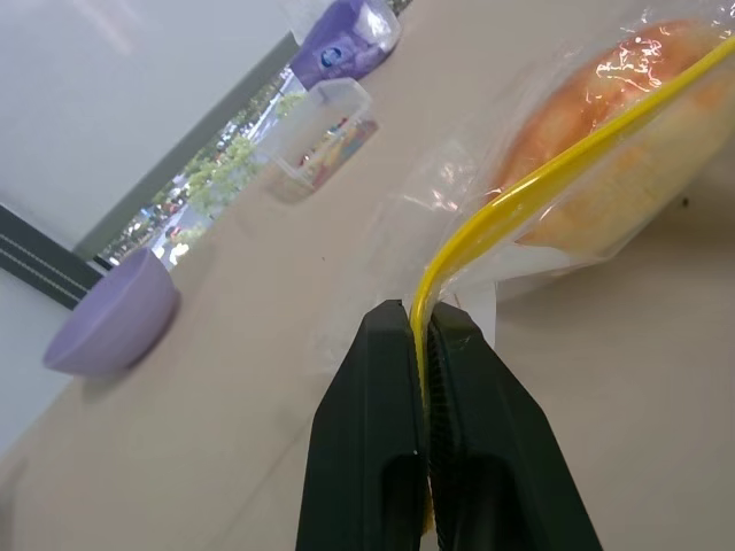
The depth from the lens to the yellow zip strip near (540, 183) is 3.5 inches.
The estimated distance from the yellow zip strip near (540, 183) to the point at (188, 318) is 13.2 inches.
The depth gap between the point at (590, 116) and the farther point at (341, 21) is 13.6 inches.
